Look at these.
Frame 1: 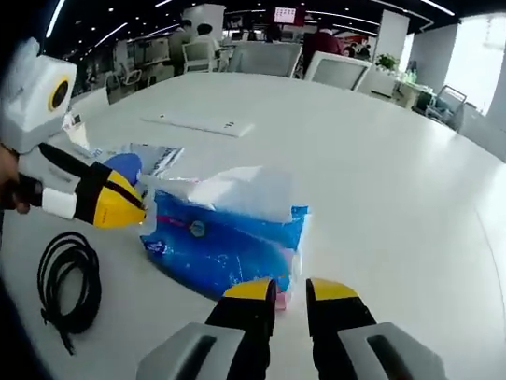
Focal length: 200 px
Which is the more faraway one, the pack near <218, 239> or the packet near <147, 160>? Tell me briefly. That's the packet.
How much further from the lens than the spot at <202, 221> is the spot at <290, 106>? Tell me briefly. 32 centimeters.
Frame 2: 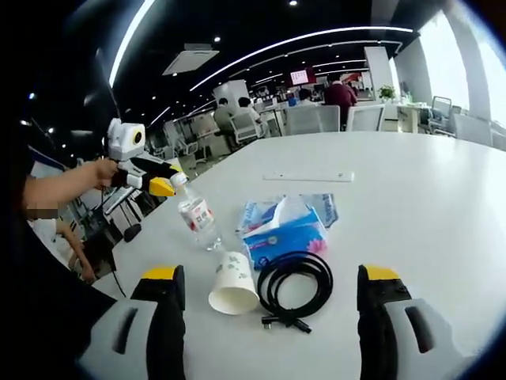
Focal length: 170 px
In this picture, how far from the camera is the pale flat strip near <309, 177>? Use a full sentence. The camera is 52 centimeters from the pale flat strip near <309, 177>.
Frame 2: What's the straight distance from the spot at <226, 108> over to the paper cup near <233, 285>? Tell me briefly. It's about 327 centimeters.
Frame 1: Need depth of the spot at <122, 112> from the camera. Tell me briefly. The depth is 51 centimeters.
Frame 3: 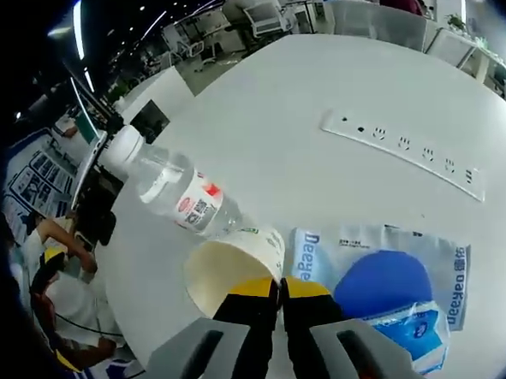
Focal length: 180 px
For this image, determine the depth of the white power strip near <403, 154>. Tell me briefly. Depth: 19 centimeters.
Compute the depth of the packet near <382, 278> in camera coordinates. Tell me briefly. Close to 13 centimeters.
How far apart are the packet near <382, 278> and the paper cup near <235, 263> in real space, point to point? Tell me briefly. They're about 15 centimeters apart.
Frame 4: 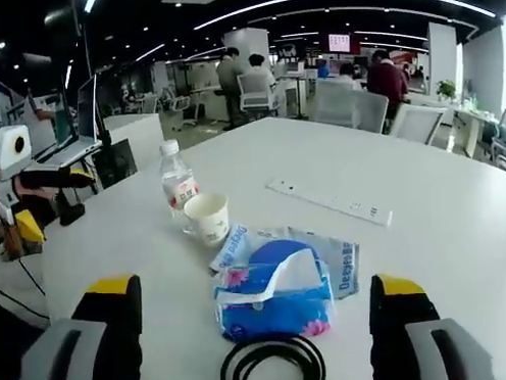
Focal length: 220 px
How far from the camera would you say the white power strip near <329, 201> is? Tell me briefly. About 45 centimeters from the camera.
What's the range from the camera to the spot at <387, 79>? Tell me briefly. Approximately 161 centimeters.
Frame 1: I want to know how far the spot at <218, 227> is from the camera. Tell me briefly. I'd estimate 14 centimeters.
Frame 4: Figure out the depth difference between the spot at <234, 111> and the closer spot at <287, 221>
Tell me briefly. Around 286 centimeters, I think.
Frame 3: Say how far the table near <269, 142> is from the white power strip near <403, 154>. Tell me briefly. Looks like 22 centimeters.
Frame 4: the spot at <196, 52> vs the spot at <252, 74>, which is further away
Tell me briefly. It would be the spot at <196, 52>.
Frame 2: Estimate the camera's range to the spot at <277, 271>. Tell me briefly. The spot at <277, 271> sits about 25 centimeters away.
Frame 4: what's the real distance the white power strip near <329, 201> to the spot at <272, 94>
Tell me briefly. About 256 centimeters, straight-line.
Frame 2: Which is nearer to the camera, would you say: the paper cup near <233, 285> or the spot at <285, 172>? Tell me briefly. The paper cup near <233, 285>, it seems.
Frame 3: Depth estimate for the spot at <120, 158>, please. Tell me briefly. Depth: 10 centimeters.
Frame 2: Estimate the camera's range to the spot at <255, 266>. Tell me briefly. Estimated at 27 centimeters.
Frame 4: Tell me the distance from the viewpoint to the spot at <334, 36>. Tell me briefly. Looks like 207 centimeters.
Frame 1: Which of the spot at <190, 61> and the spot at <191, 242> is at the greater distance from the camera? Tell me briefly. The spot at <190, 61> is the farther one.
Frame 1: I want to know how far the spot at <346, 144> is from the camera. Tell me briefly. Around 32 centimeters.
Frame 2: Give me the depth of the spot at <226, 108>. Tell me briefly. 286 centimeters, roughly.
